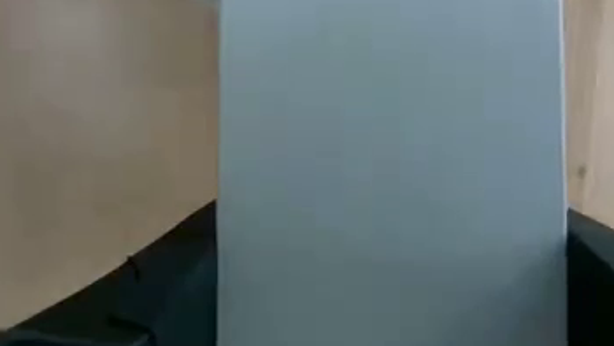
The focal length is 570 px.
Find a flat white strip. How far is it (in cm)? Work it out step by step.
Pixel: (388, 123)
Edges: (220, 122), (562, 122)
Apparent span = 562 − 220 = 342 px
True span ≈ 4.6 cm
Depth = focal length × true span / apparent span = 570 × 4.6 / 342 = 7.7 cm
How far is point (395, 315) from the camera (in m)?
0.07
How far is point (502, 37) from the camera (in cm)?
7.6
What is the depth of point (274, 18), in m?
0.08
